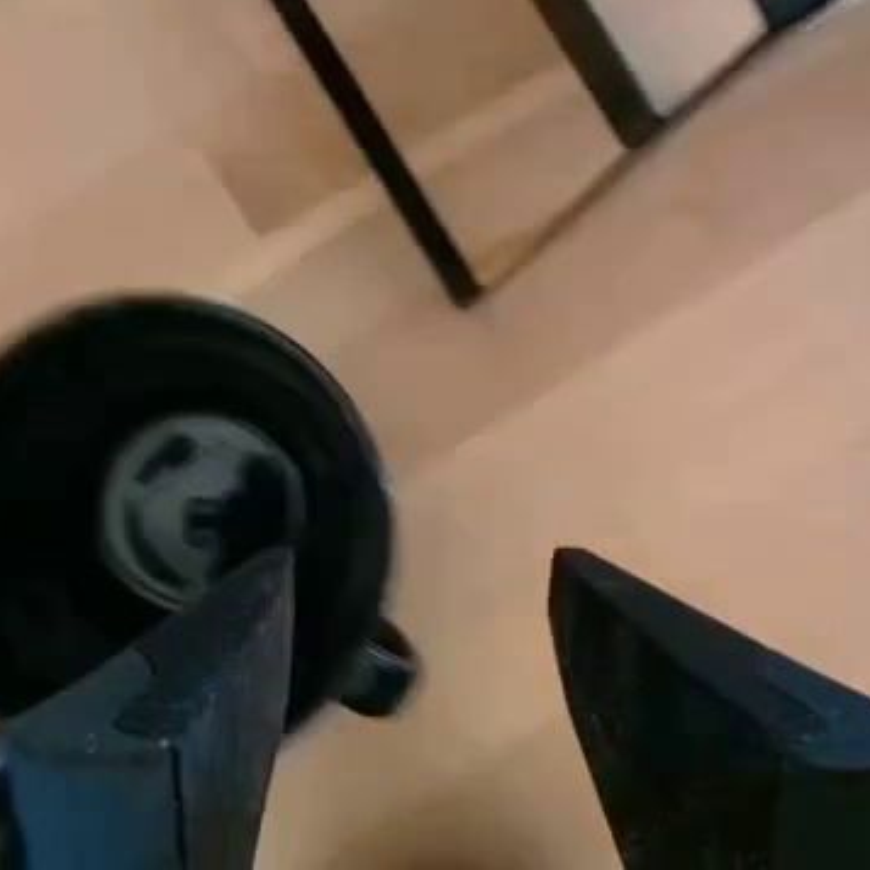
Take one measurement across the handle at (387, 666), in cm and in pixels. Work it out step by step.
Actual span ≈ 2.9 cm
Endpoints: (357, 713), (407, 638)
Span in pixels = sqrt((407 - 357)^2 + (713 - 638)^2) = 90 px
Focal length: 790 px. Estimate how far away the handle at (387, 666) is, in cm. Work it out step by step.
Depth = focal length * actual span / span in pixels = 790 * 2.9 / 90 = 25.5 cm
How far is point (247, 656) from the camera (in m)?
0.076
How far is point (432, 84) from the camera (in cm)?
26.1
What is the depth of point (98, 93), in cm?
25.5
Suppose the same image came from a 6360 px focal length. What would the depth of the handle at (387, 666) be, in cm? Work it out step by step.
Depth = focal length * actual span / span in pixels = 6360 * 2.9 / 90 = 204.9 cm
